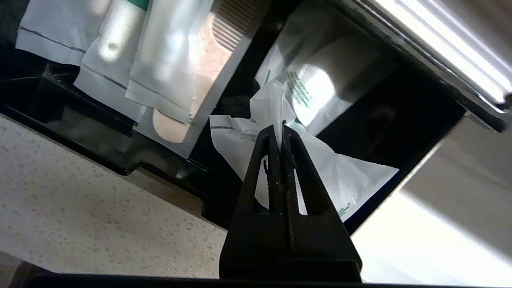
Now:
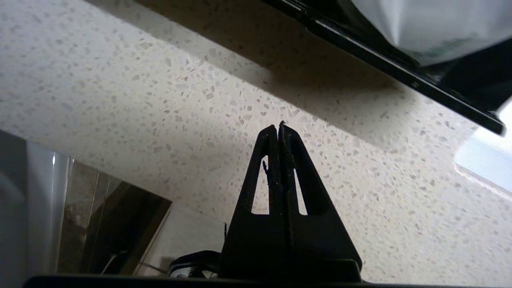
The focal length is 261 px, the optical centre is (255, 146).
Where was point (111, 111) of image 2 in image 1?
[58, 218]
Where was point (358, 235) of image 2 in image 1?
out of view
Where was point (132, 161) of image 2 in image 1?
[71, 258]
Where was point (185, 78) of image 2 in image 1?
[127, 199]
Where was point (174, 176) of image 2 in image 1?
[110, 272]
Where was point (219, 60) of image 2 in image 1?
[155, 190]
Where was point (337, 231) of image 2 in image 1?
on the gripper
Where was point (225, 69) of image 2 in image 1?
[160, 196]
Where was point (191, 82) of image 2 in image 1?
[131, 202]
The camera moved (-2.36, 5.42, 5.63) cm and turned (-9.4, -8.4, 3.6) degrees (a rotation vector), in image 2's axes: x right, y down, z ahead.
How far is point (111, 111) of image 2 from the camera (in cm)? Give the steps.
Match in image 1: (58, 218)
Lens distortion: small
Corrected for the turn = (58, 218) rotated by (9.4, 8.4, -3.6) degrees = (120, 179)
Disparity in y = 179 − 111 = 68 px
Pixels from centre = 179 − 146 = 33 px
Depth = (focal length × move down − pixels from centre × move ahead) / disparity = (261 × 5.42 − 33 × 5.63) / 68 = (1414.62 − 185.79) / 68 = 1228.83 / 68 = 18.1 cm
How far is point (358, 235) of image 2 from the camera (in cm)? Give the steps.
Match in image 1: out of view, so can't triangulate
Depth ≈ 21.1 cm
